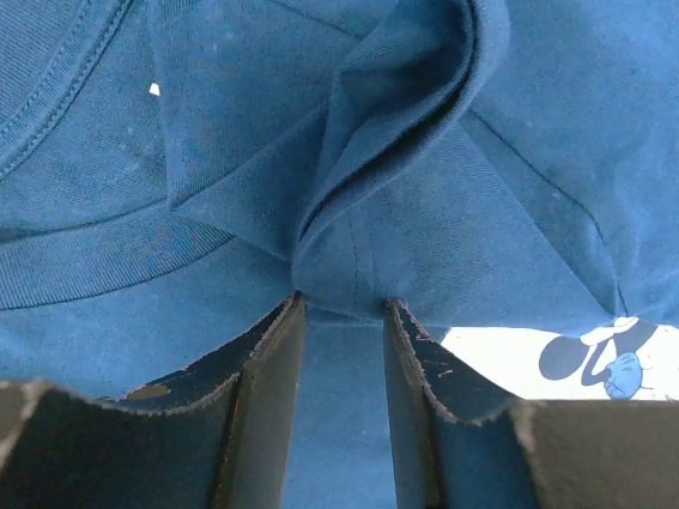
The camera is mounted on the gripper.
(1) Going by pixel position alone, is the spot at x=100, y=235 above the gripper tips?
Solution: yes
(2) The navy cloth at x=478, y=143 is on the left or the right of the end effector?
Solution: right
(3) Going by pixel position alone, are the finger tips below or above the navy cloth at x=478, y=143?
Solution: below
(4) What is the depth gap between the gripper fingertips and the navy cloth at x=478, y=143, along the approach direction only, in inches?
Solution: roughly 1.8 inches
